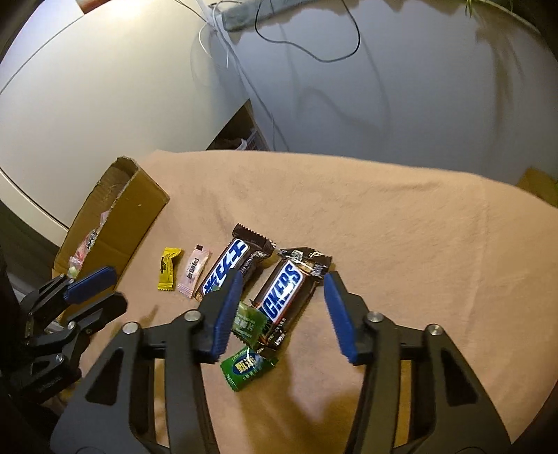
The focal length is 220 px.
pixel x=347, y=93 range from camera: 49.4 cm.
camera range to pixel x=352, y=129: 59.8 cm.
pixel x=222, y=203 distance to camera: 21.7 cm.
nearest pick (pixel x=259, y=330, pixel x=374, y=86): Pixel x=259, y=330.
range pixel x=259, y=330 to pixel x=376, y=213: 12.2 cm.
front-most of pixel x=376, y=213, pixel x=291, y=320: Pixel x=291, y=320.
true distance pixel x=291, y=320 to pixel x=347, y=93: 57.7 cm.
